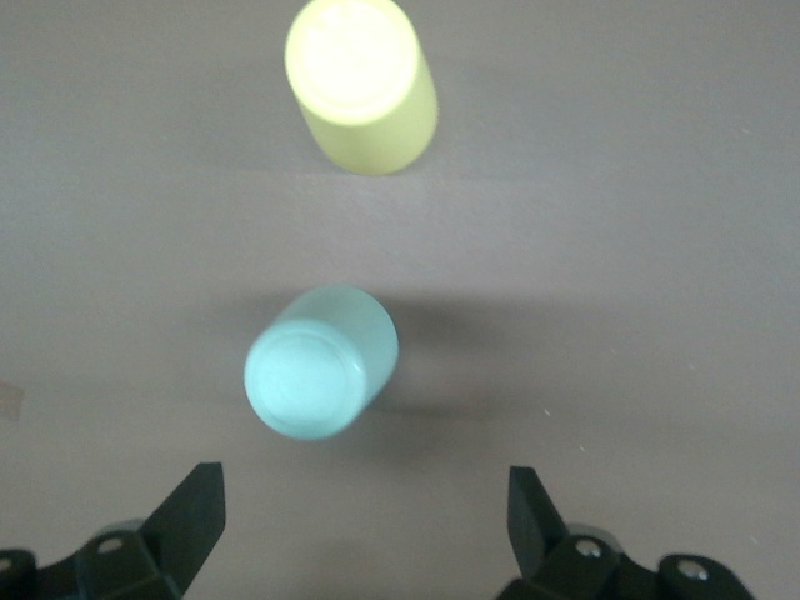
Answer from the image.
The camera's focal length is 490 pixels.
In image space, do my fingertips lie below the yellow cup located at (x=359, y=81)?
Yes
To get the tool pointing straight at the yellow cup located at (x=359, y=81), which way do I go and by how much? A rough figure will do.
Left: 7 mm, up: 146 mm
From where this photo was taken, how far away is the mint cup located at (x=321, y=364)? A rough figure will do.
Roughly 215 mm
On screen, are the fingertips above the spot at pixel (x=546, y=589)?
Yes
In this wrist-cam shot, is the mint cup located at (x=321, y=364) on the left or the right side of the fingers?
Left
